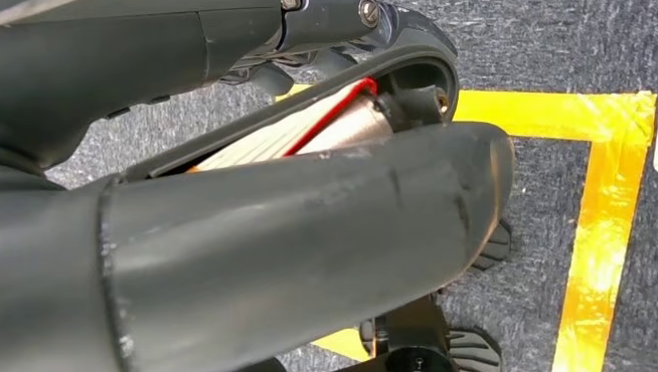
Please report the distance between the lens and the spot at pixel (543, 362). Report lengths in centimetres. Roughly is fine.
That's 61 cm.
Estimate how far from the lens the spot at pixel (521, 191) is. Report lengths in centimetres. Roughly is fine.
Close to 57 cm.
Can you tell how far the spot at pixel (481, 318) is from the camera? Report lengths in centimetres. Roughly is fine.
About 64 cm.
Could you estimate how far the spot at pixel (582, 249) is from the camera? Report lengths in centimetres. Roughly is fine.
The camera is 55 cm from the spot at pixel (582, 249).
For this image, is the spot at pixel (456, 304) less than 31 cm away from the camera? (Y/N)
N
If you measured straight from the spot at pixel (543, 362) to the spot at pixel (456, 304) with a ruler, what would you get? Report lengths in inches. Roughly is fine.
About 5 in apart.
